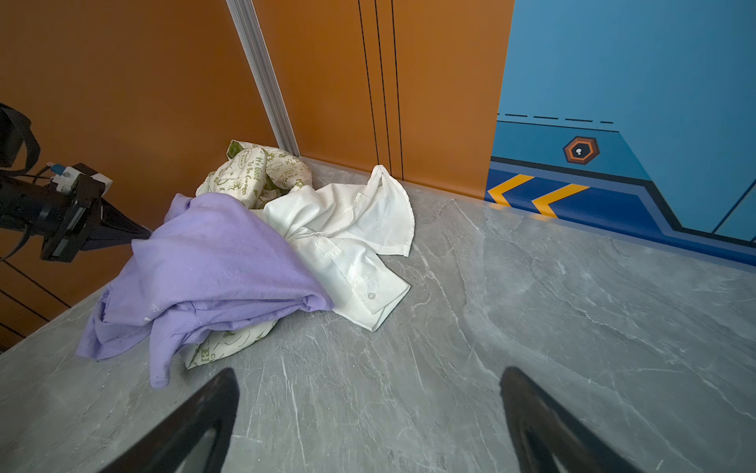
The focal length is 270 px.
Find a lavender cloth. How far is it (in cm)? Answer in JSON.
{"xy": [216, 273], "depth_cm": 33.5}
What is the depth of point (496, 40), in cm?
41.5
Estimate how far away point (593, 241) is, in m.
0.432
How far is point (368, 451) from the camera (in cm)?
27.9
